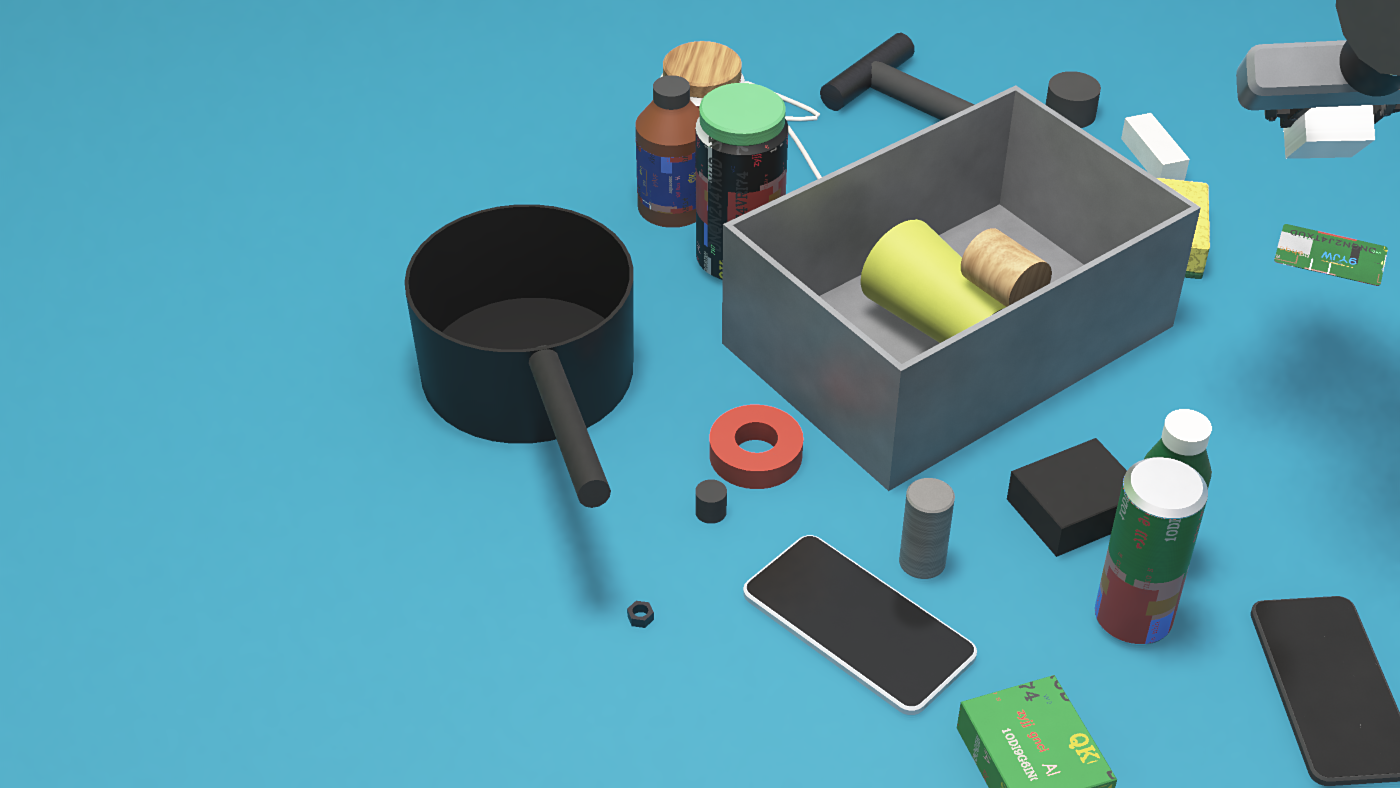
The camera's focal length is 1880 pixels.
Input: From the camera's point of view, is point (1008, 339) or point (1275, 137) farther away?
Output: point (1275, 137)
Input: From the camera's point of view, is point (1366, 561) or point (72, 58) farther away?
Output: point (72, 58)
Input: From the camera's point of view, is point (441, 272) or point (934, 49) farther away?
Output: point (934, 49)
Input: From the camera's point of view, is point (677, 130) or the phone near (1331, 689) farther away?
Output: point (677, 130)
Input: What is the distance between the camera and the cylinder near (1003, 267)?
Output: 1.39 m
